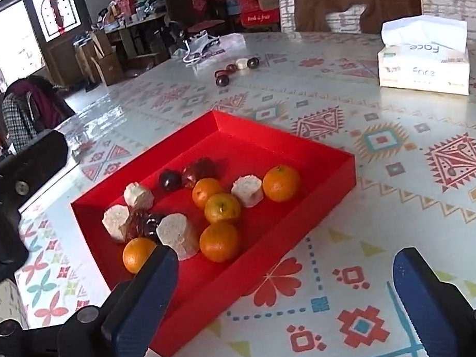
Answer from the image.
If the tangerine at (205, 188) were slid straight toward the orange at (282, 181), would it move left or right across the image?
right
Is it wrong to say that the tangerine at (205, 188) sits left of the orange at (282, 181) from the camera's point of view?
no
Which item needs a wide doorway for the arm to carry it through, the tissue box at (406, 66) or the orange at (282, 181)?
the tissue box
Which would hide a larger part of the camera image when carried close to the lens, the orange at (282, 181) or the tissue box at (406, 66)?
the tissue box
